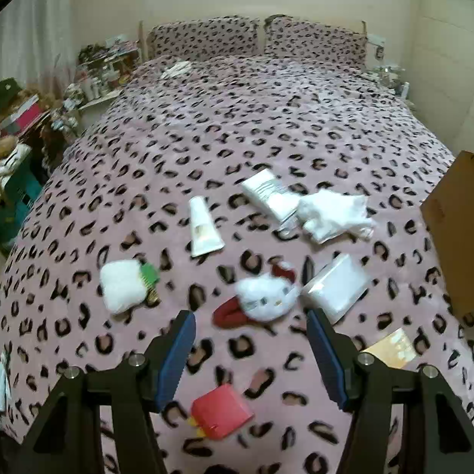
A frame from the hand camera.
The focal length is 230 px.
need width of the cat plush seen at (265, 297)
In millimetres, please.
It measures about 58 mm.

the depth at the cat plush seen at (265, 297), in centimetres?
Roughly 26.5 cm.

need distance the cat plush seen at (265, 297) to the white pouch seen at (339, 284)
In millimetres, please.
The distance is about 97 mm.

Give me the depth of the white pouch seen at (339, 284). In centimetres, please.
28.0 cm or so.

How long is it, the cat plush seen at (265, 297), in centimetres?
It measures roughly 10.9 cm.

